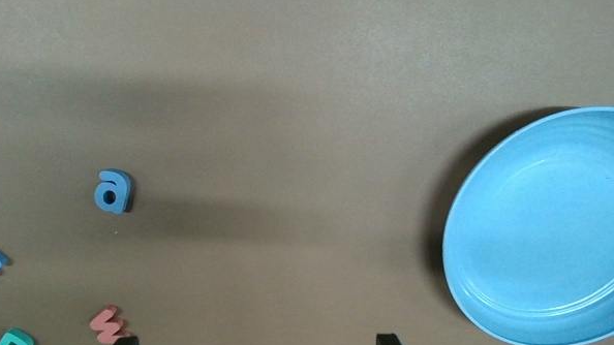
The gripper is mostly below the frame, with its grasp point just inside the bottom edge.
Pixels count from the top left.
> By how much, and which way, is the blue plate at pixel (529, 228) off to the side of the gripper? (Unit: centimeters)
Best guess: 21.1 cm to the right.
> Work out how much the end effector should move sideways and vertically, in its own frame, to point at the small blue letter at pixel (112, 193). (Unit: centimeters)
Move the gripper 12.5 cm to the left and 4.3 cm up.
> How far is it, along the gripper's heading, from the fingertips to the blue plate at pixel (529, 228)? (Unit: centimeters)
That'd be 16.0 cm.
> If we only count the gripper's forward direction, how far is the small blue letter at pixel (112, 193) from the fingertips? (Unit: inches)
Estimated 6.3 in.
